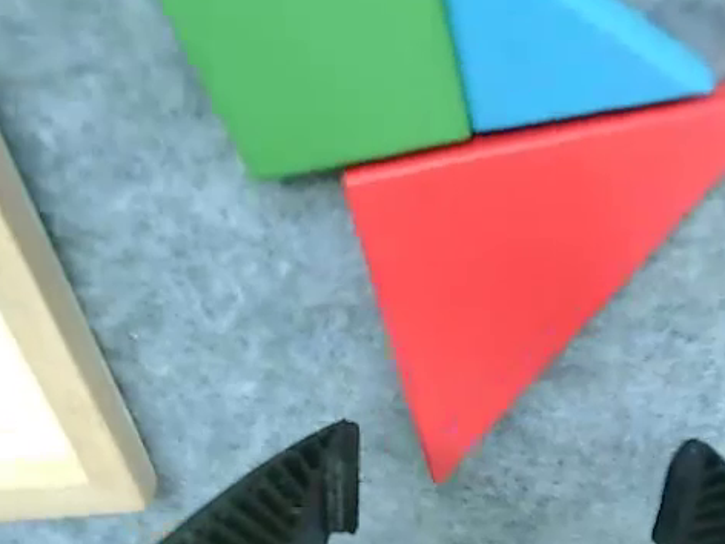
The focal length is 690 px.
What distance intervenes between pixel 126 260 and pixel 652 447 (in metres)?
0.113

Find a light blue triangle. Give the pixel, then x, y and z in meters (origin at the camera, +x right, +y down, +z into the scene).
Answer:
[553, 42], at (0.026, -0.031, 0.096)

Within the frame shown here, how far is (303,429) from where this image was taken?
147 mm

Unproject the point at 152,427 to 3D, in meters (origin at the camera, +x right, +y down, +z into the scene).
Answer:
(-0.045, 0.033, 0.149)

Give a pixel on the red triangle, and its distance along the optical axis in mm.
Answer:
[523, 249], 112 mm

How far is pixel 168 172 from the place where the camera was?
0.391ft

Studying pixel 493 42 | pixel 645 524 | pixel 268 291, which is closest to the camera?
pixel 493 42

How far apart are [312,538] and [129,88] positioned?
2.93 inches

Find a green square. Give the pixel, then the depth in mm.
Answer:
(315, 49), 98 mm

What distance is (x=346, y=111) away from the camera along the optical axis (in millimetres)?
102

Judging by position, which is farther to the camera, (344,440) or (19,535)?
(19,535)

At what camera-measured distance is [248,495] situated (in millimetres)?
99

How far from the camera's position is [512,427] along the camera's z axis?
0.144 m

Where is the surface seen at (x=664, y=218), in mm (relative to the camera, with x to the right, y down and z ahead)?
(48, -8, 109)

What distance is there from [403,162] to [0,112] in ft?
0.213

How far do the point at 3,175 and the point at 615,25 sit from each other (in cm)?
9.5

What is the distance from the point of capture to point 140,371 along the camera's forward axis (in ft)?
0.464

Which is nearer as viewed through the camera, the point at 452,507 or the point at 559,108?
the point at 559,108

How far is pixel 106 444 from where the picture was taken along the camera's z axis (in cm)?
13.9

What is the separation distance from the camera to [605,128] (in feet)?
0.334
